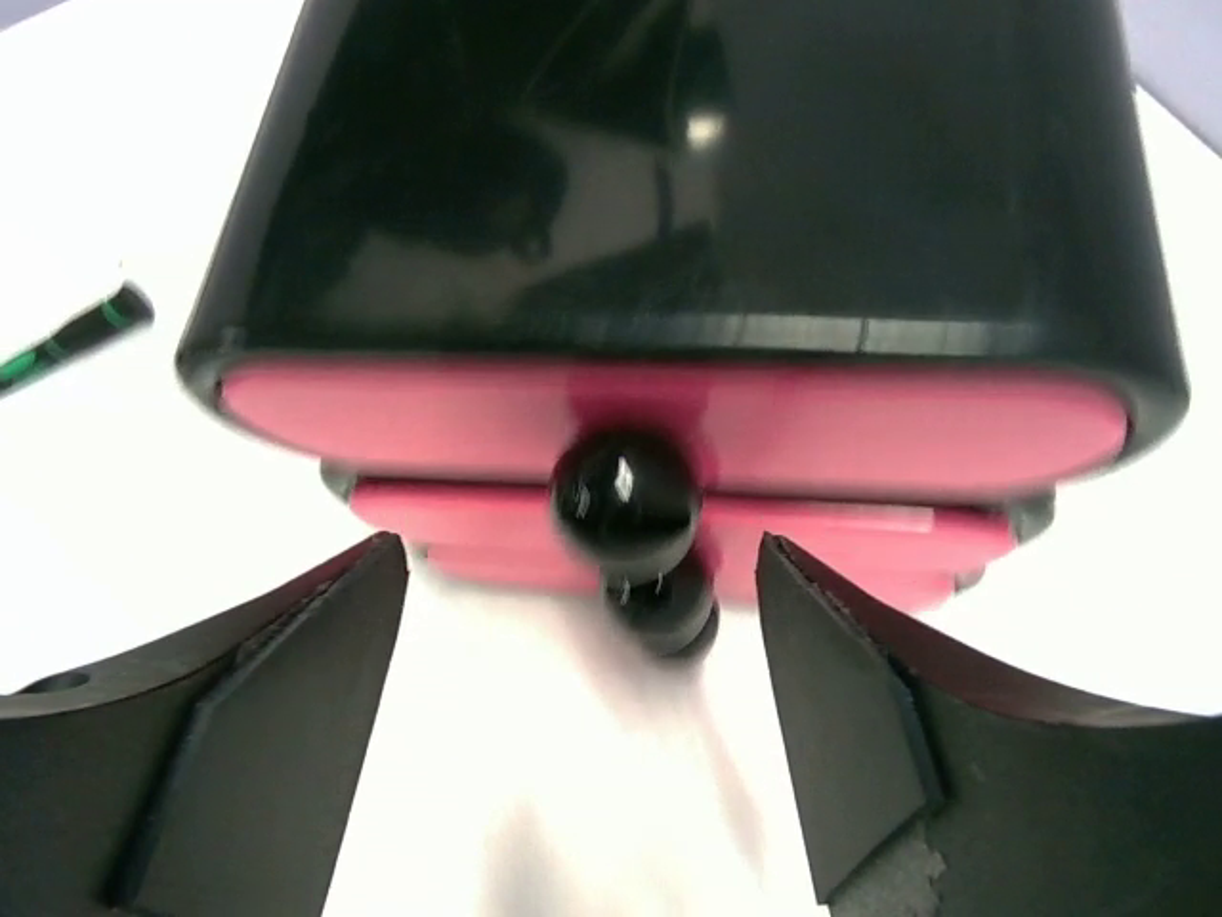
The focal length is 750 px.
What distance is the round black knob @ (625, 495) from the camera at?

approx. 0.138 metres

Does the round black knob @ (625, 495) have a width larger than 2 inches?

no

